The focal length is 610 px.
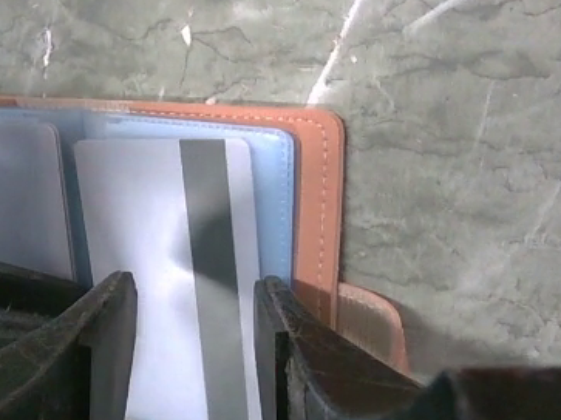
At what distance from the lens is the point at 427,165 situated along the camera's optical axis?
13.4 cm

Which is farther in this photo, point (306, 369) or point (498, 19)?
point (498, 19)

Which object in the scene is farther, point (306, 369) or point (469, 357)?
point (469, 357)

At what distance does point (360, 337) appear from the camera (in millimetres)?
151

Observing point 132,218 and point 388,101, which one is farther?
point 132,218

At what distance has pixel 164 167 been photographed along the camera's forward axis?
0.519 feet

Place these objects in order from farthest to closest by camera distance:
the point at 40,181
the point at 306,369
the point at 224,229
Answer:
the point at 40,181 → the point at 224,229 → the point at 306,369

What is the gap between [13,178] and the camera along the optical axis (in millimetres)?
184

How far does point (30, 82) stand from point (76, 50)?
2.2cm

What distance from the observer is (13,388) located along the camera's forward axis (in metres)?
0.077

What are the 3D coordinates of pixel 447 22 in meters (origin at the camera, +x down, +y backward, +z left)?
(-0.037, -0.124, -0.033)

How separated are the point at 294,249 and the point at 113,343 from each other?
0.050 m

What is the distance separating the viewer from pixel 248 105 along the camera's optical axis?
0.148m

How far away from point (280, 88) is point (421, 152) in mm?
35

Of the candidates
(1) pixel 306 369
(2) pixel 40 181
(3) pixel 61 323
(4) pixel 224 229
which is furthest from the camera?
(2) pixel 40 181

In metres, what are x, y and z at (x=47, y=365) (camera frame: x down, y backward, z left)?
(0.023, -0.086, 0.034)

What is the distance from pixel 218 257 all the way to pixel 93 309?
1.87 inches

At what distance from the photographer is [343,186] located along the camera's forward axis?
5.63 inches

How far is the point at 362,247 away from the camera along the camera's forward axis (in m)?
0.145

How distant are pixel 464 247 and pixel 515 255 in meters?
0.010

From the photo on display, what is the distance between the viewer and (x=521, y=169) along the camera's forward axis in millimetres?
126

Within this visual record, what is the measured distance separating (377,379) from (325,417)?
0.023 metres

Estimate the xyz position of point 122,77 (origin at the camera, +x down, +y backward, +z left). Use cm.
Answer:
(-3.6, -16.1, 4.3)
